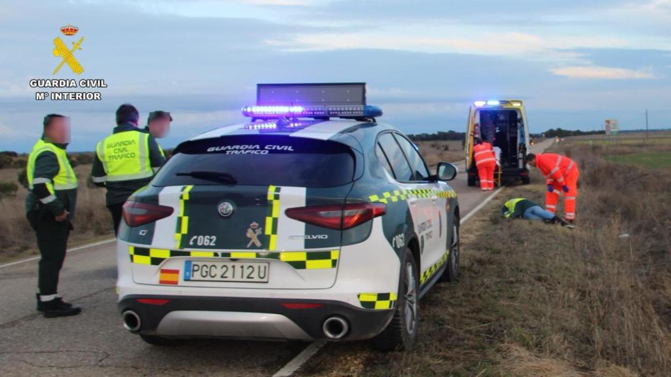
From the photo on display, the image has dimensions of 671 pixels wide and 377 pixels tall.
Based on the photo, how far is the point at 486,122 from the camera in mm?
24109

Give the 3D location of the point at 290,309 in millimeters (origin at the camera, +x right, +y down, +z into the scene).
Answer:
(-271, 733, 4188)

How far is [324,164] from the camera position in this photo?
4559 mm

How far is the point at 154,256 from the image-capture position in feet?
14.4

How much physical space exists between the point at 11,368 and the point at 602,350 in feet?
13.5

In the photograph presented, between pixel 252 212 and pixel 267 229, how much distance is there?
14cm

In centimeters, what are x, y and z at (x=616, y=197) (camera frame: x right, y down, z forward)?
(682, 21, 1681)

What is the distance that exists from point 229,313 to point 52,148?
9.68 ft

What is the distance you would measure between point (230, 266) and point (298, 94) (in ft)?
13.9

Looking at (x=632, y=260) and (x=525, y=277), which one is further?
(x=632, y=260)

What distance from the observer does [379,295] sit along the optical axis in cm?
433

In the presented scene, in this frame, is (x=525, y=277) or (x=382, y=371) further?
(x=525, y=277)

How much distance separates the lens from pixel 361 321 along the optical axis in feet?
14.0

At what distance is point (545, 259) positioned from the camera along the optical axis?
835 centimetres

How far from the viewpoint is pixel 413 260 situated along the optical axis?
5039mm

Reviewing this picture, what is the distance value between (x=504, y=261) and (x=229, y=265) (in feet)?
16.0

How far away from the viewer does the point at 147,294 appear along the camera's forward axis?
4355 millimetres

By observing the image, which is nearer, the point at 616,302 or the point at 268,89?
the point at 616,302

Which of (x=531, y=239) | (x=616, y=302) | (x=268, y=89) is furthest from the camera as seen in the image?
(x=531, y=239)

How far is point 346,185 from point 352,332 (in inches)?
36.1

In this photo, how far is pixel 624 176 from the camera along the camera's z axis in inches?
936

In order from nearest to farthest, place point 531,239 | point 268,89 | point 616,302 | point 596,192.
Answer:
point 616,302 < point 268,89 < point 531,239 < point 596,192

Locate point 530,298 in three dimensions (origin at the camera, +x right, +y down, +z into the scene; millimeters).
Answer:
(1792, 1015, 6383)
